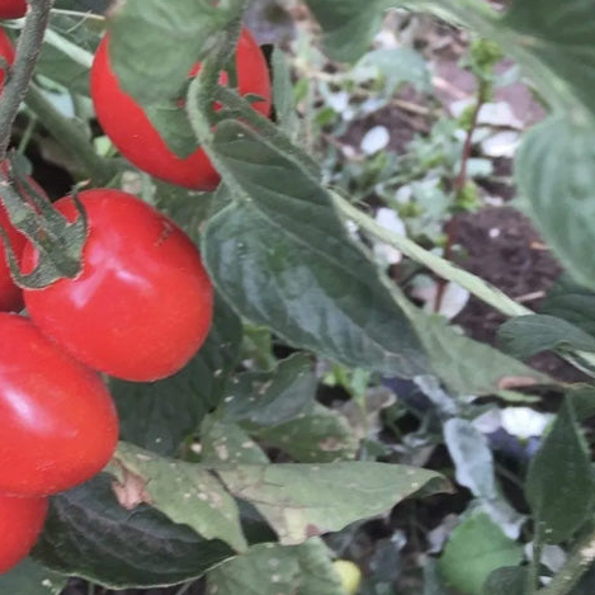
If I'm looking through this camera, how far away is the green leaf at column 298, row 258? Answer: roughly 31.0 centimetres
